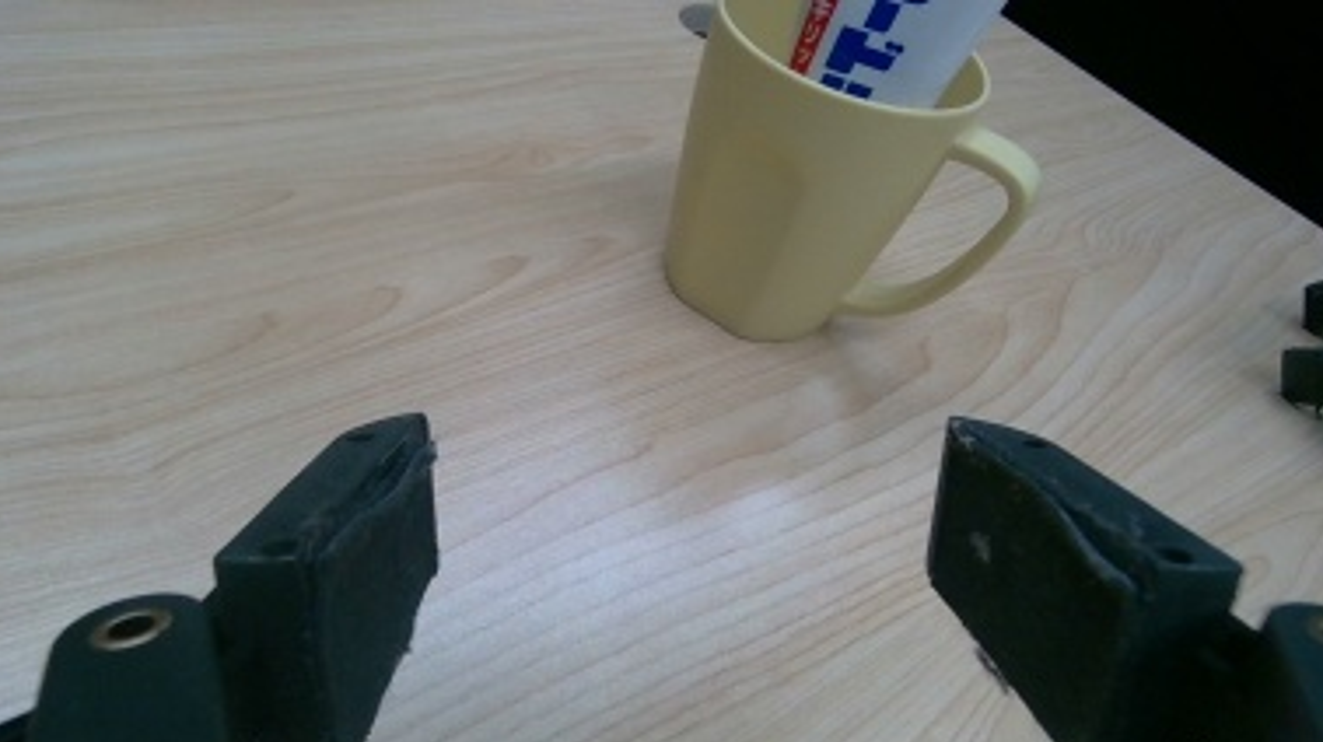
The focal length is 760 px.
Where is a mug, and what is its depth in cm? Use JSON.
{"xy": [799, 187], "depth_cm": 22.7}
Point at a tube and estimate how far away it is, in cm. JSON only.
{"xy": [887, 43], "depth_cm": 20.6}
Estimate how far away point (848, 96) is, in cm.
20.4
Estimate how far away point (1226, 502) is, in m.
0.28
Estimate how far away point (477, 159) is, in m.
0.32
